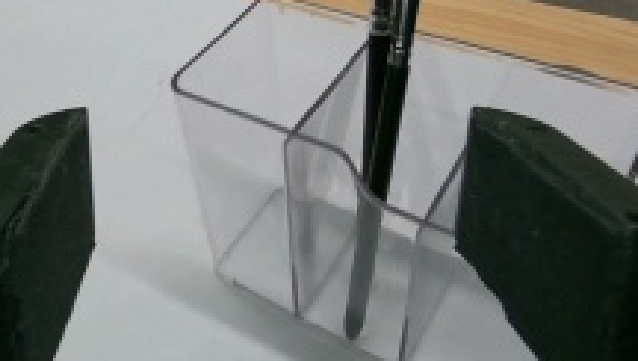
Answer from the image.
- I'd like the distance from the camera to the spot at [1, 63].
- ~37.2 centimetres
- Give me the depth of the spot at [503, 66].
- ~20.7 centimetres
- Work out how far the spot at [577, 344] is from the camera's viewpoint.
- ~8.3 centimetres
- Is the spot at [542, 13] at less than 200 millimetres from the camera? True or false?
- false
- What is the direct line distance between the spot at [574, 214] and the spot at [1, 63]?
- ~37.7 centimetres
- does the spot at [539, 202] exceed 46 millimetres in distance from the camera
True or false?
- true
